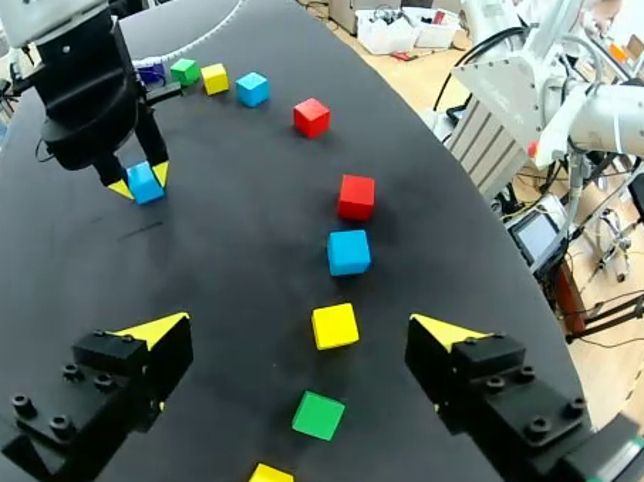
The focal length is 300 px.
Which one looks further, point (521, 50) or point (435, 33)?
point (435, 33)

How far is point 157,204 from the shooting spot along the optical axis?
0.28m

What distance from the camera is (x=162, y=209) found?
0.28 metres

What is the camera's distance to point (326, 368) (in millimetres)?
237

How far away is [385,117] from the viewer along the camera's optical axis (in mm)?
361

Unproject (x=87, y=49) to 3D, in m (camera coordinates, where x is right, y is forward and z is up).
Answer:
(-0.150, 0.117, 0.120)

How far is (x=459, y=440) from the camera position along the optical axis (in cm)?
21.2

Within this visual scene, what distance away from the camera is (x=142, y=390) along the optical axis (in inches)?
2.56

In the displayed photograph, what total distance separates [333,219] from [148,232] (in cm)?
19.0

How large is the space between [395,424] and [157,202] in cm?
31.9

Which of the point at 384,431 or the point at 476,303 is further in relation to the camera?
the point at 476,303

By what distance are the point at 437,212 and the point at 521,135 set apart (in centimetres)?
33.8

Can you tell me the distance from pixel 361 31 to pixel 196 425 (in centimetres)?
212.5

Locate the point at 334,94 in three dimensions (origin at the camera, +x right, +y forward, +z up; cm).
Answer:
(2.0, 37.1, 19.7)

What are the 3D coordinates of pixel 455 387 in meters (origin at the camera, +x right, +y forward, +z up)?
(0.038, 0.072, -0.042)

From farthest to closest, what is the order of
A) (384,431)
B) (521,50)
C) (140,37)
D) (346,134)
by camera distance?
(140,37) > (521,50) > (346,134) > (384,431)

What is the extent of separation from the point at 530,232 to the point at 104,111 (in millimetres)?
1031

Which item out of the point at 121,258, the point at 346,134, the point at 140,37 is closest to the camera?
the point at 121,258

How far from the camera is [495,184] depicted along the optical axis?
62.0 cm

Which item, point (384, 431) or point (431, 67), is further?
point (431, 67)

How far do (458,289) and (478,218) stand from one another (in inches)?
3.61

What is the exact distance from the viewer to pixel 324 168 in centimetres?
31.8

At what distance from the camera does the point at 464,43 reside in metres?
1.94
